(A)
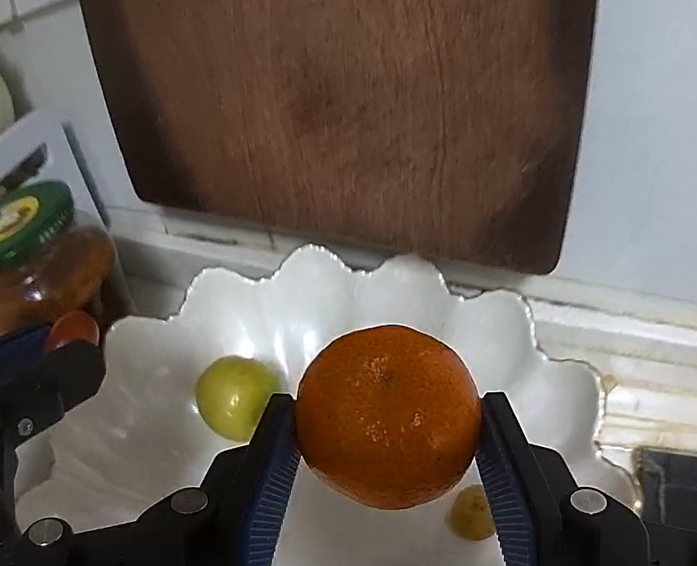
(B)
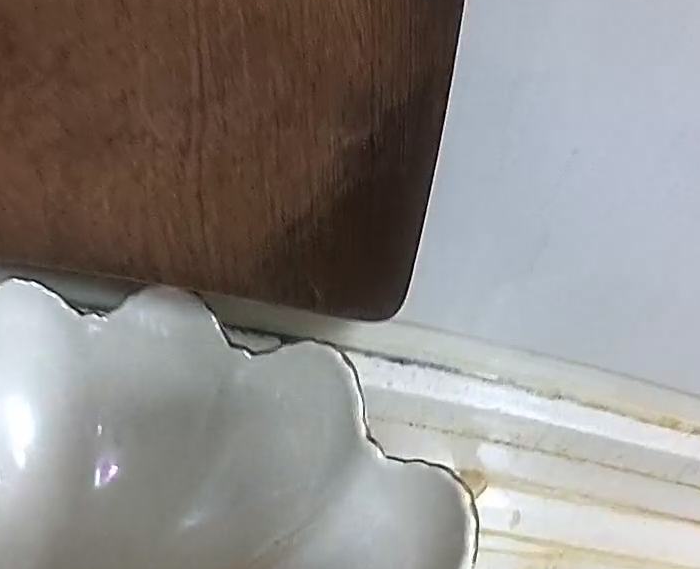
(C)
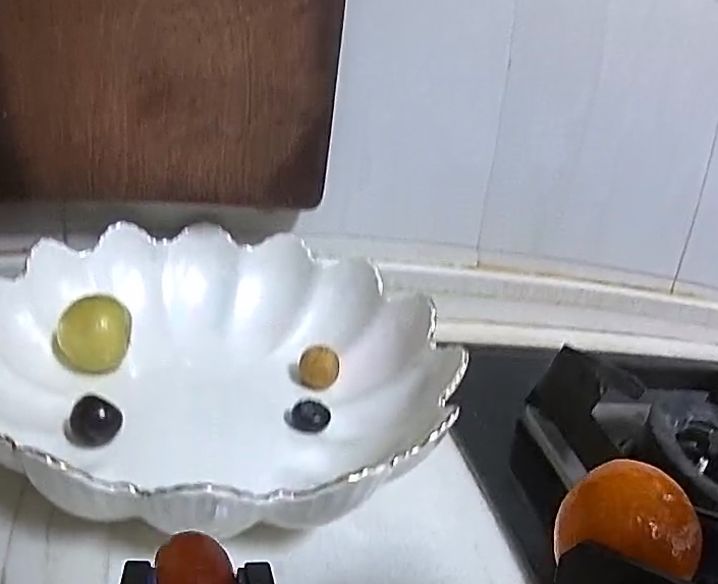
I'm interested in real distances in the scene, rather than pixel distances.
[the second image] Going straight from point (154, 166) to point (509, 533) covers 19 cm.
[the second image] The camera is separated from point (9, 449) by 21 cm.
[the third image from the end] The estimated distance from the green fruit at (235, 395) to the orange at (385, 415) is 17 cm.
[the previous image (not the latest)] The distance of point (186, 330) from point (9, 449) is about 9 cm.
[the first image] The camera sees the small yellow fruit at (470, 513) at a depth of 21 cm.
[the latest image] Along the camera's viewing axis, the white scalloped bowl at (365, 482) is 24 cm out.
